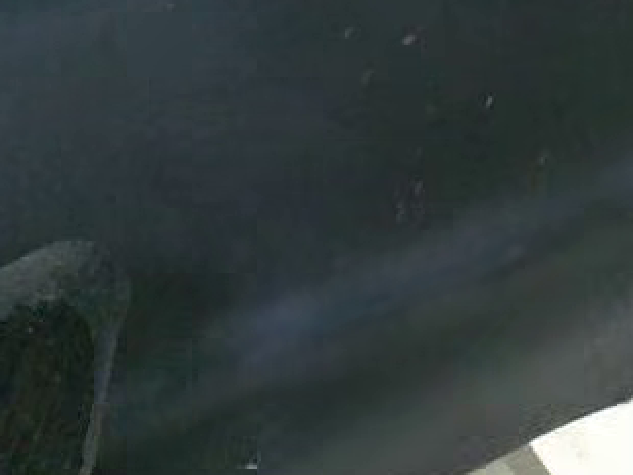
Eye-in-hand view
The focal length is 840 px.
Estimate the distance between the camera and the spot at 221,74. (Unit: mm) Just the number.
Answer:
178
How far is the spot at 480,135 from where the picture was taken (mm)? Just the number.
Answer:
182
what is distance of the spot at 570,188 to the camera
(Unit: mm) Just the number.
Answer:
180
From where the camera is, is the spot at 121,294 the more distant one compared to the spot at 268,459? (Y/N)
Answer:
N
distance from camera to the spot at 431,141 (mm)? Just the number.
Answer:
179
Next, the distance between the spot at 480,135 and the spot at 570,188. (Unit: mm) Just the number.
Answer:
23
What's the z-distance of the spot at 368,160 from the camera (mm)? Just the number.
Answer:
174
